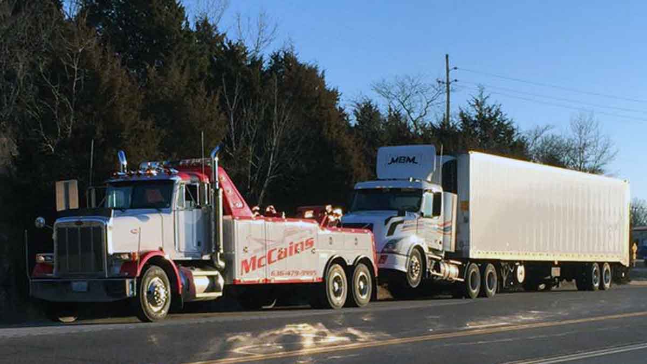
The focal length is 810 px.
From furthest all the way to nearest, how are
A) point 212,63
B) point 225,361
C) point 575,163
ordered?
point 575,163 > point 212,63 > point 225,361

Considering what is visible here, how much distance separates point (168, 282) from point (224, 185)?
2.68m

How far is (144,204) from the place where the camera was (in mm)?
15484

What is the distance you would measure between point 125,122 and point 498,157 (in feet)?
37.3

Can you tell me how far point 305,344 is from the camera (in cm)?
1165

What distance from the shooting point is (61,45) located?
2527 centimetres

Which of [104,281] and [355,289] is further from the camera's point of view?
[355,289]

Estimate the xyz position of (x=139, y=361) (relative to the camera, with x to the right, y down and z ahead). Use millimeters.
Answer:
(-2257, 2208, 9906)

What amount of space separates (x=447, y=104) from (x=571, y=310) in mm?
31051

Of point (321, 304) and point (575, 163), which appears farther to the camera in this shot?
point (575, 163)

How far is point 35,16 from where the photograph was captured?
89.4 ft

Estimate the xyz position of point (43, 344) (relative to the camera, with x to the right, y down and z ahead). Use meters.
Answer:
(-3.90, 2.27, 11.25)

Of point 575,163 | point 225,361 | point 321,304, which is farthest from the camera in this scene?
point 575,163

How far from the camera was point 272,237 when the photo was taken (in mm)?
17188

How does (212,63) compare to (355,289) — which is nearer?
(355,289)

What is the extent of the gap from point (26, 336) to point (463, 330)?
280 inches

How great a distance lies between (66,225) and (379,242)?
8.78 meters

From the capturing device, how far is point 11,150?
945 inches

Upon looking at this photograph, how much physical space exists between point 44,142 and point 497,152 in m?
29.0

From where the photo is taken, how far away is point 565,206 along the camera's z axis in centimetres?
2752

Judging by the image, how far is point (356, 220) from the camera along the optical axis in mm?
21375

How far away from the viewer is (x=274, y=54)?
35.0 meters

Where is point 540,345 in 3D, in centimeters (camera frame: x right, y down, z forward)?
(325, 245, 1207)
